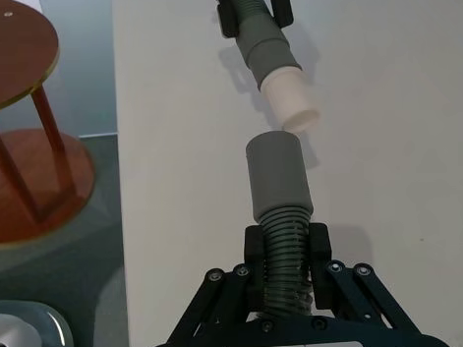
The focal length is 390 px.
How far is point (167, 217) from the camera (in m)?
0.251
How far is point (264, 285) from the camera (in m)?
0.150
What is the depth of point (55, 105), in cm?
114.7
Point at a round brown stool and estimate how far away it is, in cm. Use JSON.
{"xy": [17, 46], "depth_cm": 75.8}
